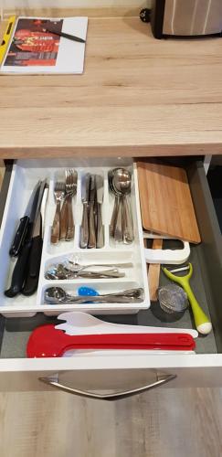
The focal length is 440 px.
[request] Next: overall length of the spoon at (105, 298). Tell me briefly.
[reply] Estimated 184 mm.
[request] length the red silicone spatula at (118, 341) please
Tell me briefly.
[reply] About 294 mm, I think.
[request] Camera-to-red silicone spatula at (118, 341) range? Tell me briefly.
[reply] Somewhere near 776 mm.
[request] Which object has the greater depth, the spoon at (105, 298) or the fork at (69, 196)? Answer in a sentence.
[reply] The fork is the more distant one.
